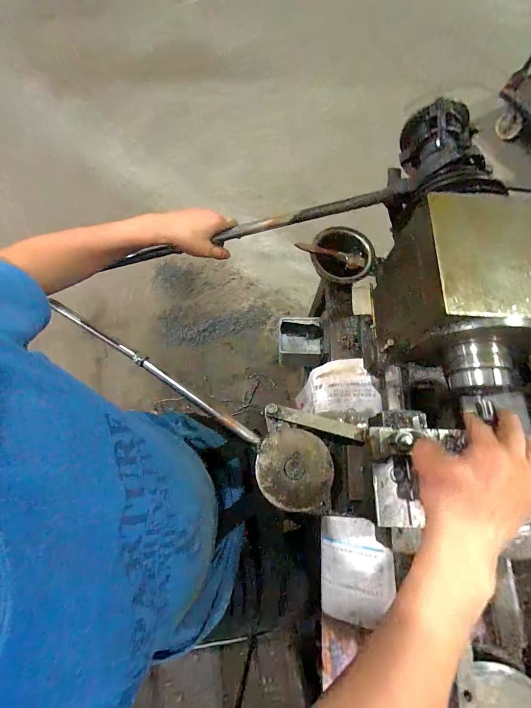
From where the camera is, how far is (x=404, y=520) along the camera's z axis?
36.6 cm

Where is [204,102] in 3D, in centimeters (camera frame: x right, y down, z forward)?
(-9.7, -39.7, 49.7)

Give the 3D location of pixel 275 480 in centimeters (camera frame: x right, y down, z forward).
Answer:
(1.3, 16.2, 40.5)

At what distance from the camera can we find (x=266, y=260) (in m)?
1.507

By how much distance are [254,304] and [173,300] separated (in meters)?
0.393

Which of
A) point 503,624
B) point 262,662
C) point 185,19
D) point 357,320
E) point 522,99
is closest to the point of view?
point 185,19

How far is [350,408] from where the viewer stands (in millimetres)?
588

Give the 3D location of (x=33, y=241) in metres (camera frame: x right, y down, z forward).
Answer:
(-0.298, -0.144, 0.404)

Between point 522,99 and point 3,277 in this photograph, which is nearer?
point 3,277

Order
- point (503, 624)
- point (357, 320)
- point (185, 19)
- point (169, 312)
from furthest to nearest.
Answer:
point (169, 312), point (357, 320), point (503, 624), point (185, 19)

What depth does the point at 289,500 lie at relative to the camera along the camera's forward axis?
0.396 metres

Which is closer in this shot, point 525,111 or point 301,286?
point 301,286

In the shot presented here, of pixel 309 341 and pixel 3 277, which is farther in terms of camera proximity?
pixel 309 341

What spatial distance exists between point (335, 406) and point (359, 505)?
0.222 meters

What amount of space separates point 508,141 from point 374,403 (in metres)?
2.371

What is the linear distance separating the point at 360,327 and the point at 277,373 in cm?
71.4

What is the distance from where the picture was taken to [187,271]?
5.165 feet

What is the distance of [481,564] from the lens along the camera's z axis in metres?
0.224

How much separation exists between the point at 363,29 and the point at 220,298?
1.059m

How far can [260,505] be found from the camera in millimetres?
598

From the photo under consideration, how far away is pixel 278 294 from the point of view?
62.86 inches

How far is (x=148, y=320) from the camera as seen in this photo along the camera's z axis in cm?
145.4

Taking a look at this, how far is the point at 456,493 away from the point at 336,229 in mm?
576
